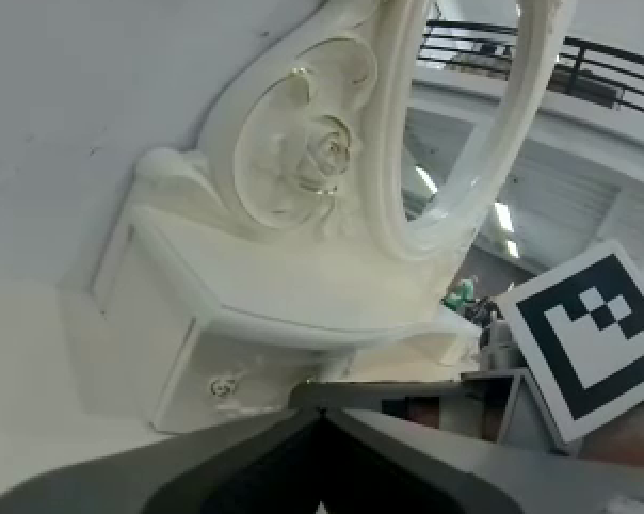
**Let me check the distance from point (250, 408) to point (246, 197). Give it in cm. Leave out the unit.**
15.5

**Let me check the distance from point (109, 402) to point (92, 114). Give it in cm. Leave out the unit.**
18.1

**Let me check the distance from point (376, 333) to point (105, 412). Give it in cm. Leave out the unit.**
17.1

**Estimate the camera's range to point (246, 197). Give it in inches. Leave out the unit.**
9.8

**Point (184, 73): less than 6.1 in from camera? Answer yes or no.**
No.

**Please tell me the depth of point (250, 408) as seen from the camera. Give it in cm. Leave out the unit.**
17.7

